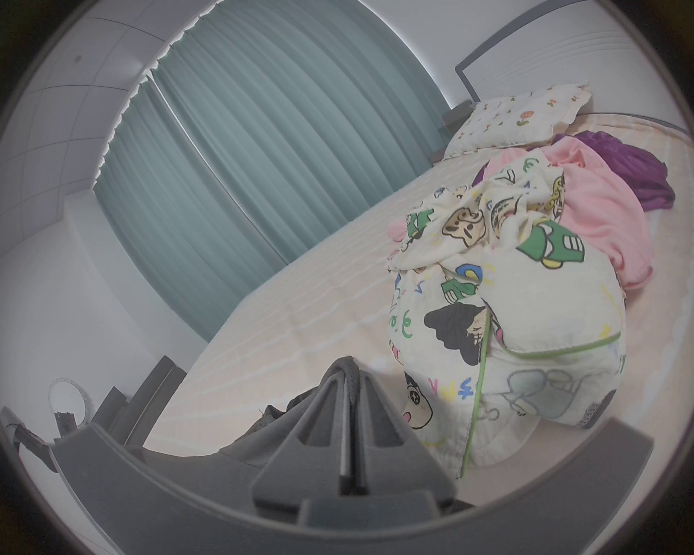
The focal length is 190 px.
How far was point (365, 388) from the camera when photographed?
74 mm

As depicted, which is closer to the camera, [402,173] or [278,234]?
[402,173]

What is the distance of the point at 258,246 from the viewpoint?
4.621 ft

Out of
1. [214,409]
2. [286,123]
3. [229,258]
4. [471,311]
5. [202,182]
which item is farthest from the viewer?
[229,258]

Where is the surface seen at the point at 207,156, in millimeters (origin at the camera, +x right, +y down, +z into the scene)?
(-1037, -896, 1045)

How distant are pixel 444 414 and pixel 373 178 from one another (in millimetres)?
1338

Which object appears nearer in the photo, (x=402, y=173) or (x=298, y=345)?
(x=298, y=345)

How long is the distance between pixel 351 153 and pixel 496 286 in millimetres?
1318

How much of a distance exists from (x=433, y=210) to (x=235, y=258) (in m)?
1.64

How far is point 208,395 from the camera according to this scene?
1.165 ft

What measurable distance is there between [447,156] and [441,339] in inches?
41.74

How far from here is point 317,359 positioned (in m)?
0.25

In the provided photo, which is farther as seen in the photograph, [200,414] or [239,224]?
[239,224]

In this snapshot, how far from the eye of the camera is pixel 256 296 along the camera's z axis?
3.227 ft

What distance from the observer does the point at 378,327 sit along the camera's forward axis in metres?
0.23

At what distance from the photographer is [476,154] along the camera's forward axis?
0.54 meters

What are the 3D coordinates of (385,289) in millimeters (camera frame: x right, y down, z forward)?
(59, 18, 281)

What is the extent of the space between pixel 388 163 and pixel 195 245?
68.11 inches

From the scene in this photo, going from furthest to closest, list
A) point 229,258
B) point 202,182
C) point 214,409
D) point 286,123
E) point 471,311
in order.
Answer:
point 229,258, point 202,182, point 286,123, point 214,409, point 471,311

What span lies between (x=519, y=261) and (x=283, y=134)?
143.4cm

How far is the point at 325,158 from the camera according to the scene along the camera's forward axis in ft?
3.67

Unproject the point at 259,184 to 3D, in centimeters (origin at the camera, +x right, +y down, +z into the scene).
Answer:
(-61.3, -65.7, 117.0)

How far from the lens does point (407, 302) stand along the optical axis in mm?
150
